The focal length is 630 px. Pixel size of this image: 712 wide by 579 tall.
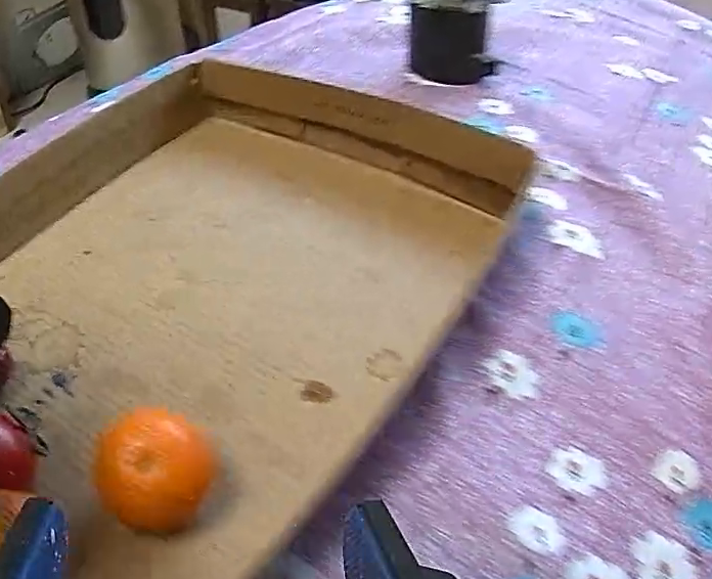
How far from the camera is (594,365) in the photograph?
0.238m

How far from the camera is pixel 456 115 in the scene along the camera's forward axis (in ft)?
1.233

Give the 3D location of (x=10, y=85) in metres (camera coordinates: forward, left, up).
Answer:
(1.900, 1.168, 0.758)

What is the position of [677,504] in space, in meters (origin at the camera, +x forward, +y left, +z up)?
(0.196, -0.120, -0.071)

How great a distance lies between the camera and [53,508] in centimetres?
9.9

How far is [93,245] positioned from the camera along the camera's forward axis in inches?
10.85

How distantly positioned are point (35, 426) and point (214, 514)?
0.076 meters

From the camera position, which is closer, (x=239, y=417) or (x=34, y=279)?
(x=239, y=417)

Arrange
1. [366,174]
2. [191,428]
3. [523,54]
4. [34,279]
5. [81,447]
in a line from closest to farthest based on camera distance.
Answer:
[191,428] < [81,447] < [34,279] < [366,174] < [523,54]

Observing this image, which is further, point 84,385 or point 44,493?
point 84,385

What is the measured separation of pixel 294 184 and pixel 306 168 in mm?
16

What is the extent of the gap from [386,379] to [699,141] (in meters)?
0.308

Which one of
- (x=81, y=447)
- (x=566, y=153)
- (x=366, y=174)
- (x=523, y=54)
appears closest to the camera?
(x=81, y=447)

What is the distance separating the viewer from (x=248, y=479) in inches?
7.64

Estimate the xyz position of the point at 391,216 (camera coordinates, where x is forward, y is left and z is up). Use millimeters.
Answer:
(297, -17, 34)

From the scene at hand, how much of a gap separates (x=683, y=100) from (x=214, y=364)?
411mm

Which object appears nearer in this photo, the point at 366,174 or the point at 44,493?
the point at 44,493

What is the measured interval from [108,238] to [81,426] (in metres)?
0.107

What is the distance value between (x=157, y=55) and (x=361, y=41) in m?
1.699

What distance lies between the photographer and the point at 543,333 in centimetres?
24.9

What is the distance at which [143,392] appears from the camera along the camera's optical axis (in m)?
0.215

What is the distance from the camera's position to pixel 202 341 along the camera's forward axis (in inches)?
9.23

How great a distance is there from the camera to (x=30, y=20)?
1848mm
